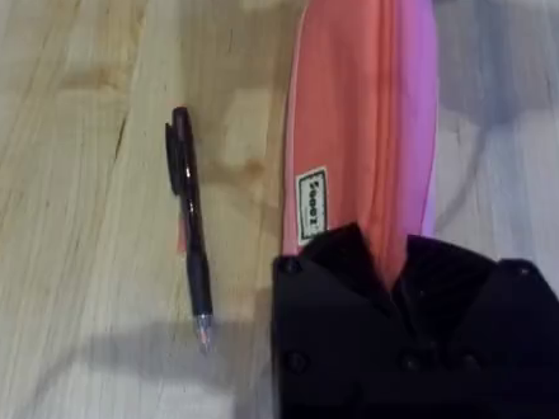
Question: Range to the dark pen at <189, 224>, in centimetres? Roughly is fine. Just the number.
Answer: 26

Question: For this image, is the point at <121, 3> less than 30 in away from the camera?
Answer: Yep.

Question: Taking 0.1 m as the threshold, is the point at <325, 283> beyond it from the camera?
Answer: Yep.

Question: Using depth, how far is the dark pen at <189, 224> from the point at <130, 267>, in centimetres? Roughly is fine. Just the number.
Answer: 4

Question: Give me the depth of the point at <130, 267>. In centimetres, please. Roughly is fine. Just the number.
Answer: 26

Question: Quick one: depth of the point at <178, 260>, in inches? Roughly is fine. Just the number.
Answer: 10

